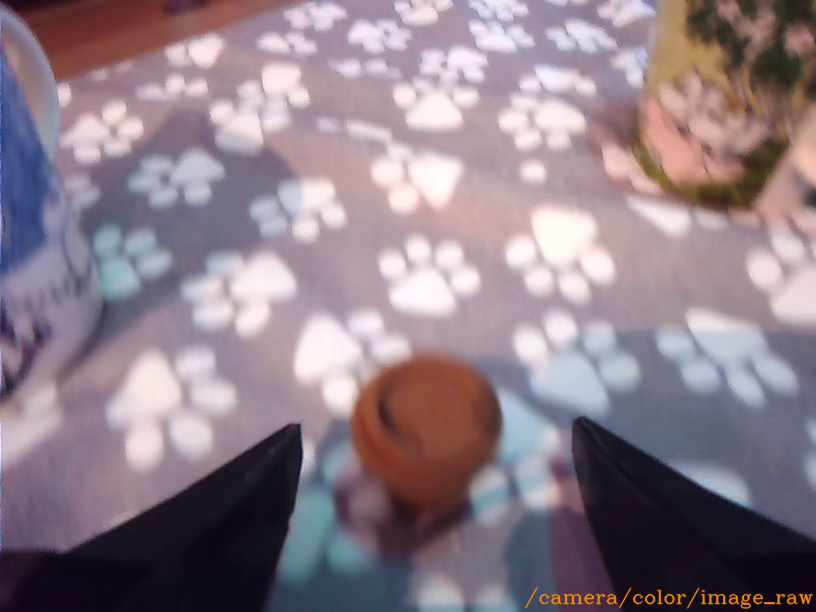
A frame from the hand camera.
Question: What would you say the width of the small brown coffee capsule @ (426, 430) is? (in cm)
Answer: 2.7 cm or so.

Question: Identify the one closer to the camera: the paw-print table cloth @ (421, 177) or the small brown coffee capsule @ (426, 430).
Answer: Should be the small brown coffee capsule.

